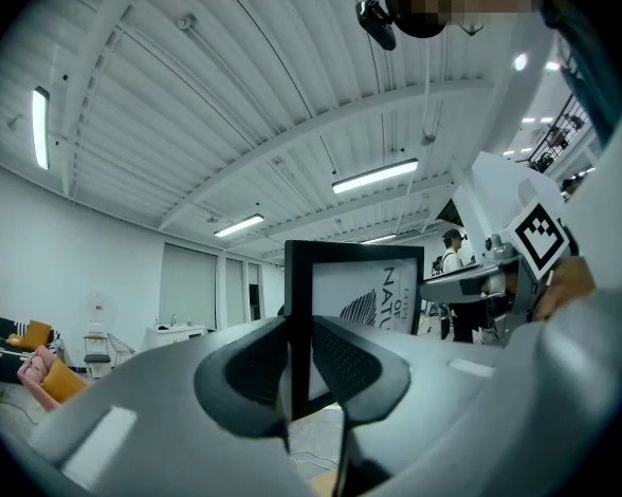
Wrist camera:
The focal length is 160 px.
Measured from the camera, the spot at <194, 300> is 305.9 cm away.
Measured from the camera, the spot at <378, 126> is 149.0 cm away.
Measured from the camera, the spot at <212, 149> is 143.0 cm away.
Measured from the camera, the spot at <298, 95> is 109.1 cm away.
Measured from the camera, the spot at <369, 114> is 115.9 cm away.
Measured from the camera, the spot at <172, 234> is 264.2 cm away.
